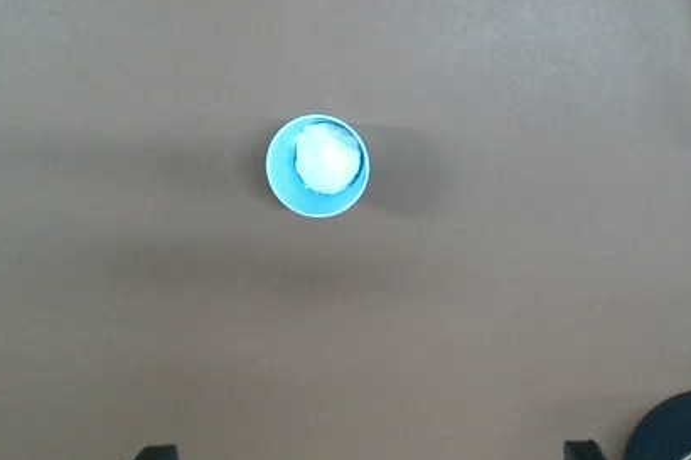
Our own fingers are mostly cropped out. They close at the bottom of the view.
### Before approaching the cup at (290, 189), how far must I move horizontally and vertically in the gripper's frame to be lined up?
Left by 9.0 centimeters, up by 3.5 centimeters

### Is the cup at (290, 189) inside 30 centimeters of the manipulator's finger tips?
No

